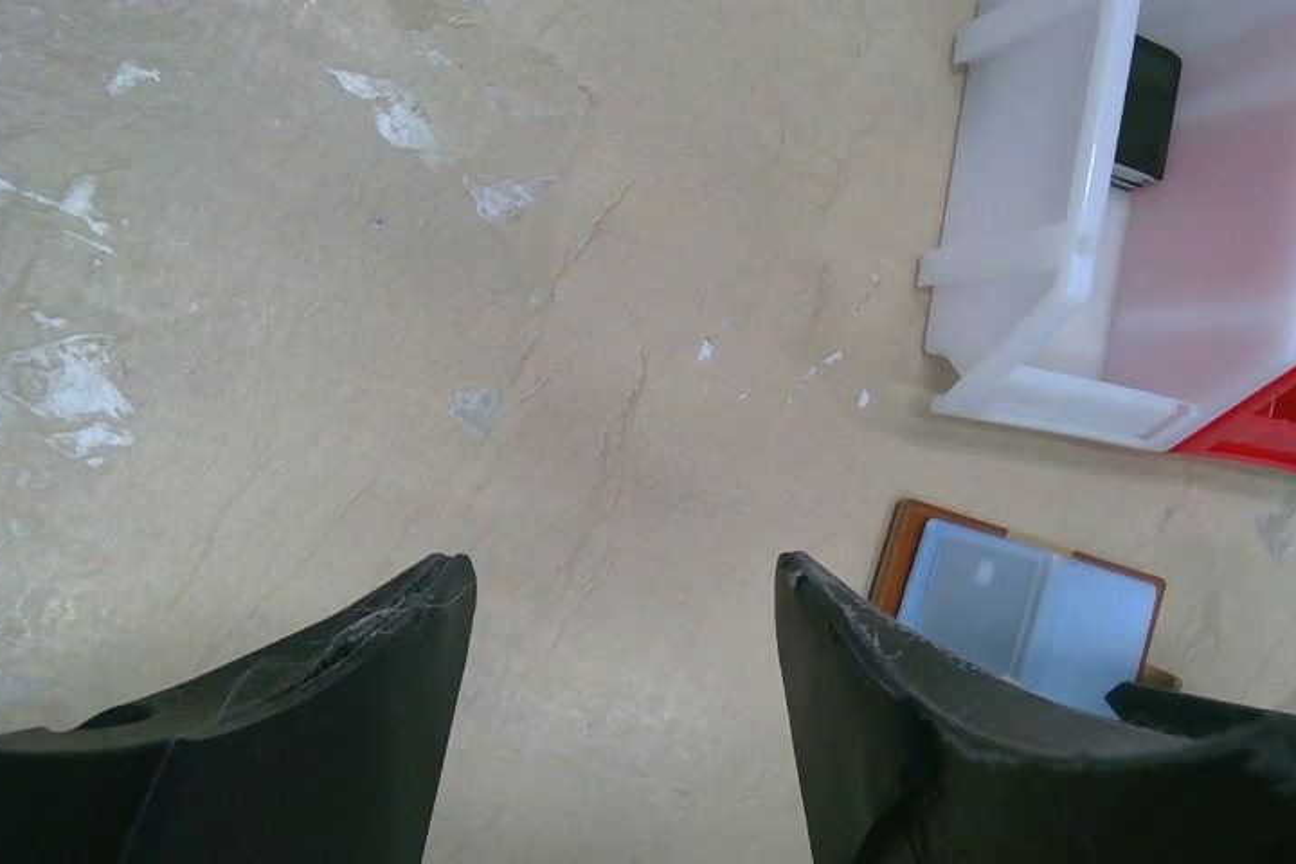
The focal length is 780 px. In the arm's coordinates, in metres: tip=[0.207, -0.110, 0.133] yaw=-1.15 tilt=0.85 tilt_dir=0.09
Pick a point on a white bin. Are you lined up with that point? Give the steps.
White bin: at (1124, 301)
Where the gripper would land if it went straight down: (509, 497)
Error right in the image ~ 0.270 m
Error up in the image ~ 0.080 m
Image right, in the arm's axes = (cos(yaw), sin(yaw)) = (cos(-1.15), sin(-1.15)) = (0.408, -0.913)
Image up, in the arm's axes = (-sin(yaw), cos(yaw)) = (0.913, 0.408)
Move = error right * image right + error up * image up = 0.270 * (0.408, -0.913) + 0.080 * (0.913, 0.408) = (0.183, -0.214) m
New position = tip + move = (0.207, -0.110) + (0.183, -0.214) = (0.390, -0.324) m
Distance to move = sqrt(0.183**2 + (-0.214)**2) = 0.282 m
Lined up (within 0.02 m)? 0.282 >= 0.02, so no
